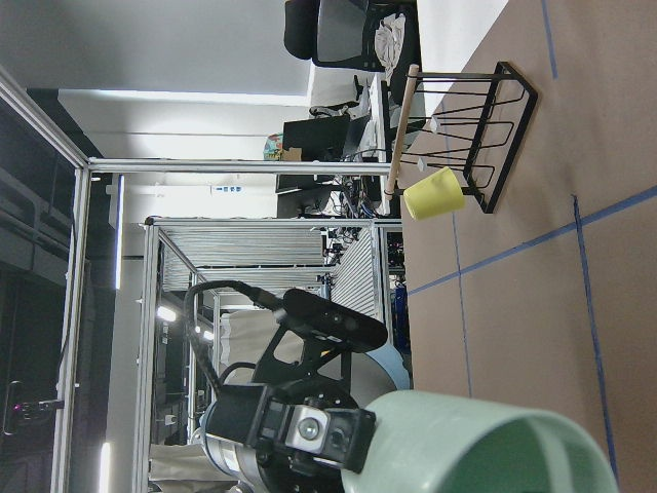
Tell me the distance from the viewpoint to the surface at x=609, y=298. [metres]
=> 0.553 metres
Tell me the distance from the viewpoint to the surface at x=72, y=149. [metres]
=> 1.216 metres
Tell me the distance from the viewpoint to the surface at x=511, y=255. [metres]
=> 0.777 metres
